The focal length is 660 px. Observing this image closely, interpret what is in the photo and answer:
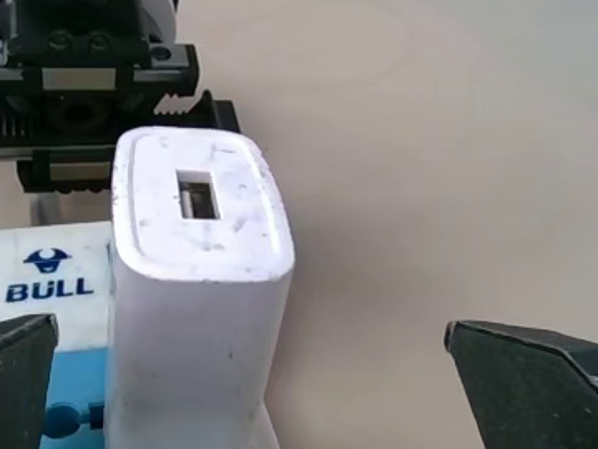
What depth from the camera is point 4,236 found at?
15.0cm

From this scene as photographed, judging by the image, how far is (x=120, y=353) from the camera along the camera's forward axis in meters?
0.093

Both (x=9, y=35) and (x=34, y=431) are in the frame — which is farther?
(x=9, y=35)

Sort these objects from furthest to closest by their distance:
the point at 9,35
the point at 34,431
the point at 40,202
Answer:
the point at 40,202 > the point at 9,35 > the point at 34,431

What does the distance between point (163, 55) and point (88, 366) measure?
0.303 ft

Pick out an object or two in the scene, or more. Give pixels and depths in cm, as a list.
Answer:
- white charger (195, 308): 9.0 cm

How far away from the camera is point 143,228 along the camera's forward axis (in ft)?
0.304

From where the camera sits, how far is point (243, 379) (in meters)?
0.098

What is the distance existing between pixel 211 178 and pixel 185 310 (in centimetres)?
2.6

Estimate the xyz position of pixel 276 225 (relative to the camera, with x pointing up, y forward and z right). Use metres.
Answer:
(0.000, 0.099, -0.004)

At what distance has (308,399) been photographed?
0.163 meters

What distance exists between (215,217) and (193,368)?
2.3 centimetres

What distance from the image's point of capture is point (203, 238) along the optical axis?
3.69 inches

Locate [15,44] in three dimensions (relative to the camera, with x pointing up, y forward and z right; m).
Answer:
(0.044, 0.154, -0.068)

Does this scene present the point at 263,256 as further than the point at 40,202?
No

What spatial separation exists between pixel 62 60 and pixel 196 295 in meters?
0.097

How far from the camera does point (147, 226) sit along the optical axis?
0.306 feet

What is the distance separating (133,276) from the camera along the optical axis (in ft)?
0.282
